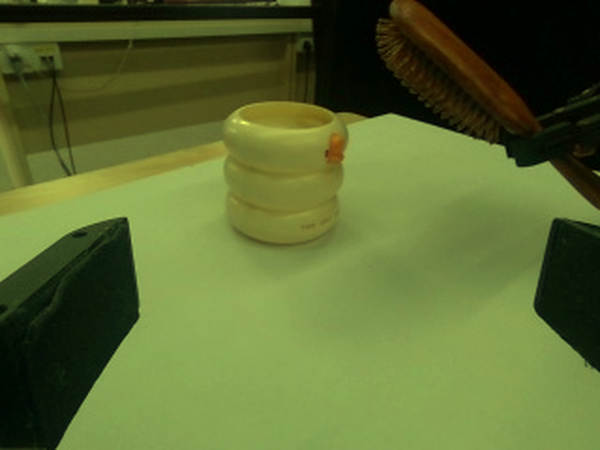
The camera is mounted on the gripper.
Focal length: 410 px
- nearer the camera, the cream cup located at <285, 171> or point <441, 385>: Point <441, 385>.
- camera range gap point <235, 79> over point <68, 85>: 370 millimeters.
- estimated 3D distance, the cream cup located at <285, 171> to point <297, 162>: 12 millimeters.
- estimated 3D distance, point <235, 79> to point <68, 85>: 651 millimeters.
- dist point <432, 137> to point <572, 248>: 561 millimeters.
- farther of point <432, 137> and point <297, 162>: Point <432, 137>.
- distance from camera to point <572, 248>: 85 millimeters.
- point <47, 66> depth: 1305 millimeters.
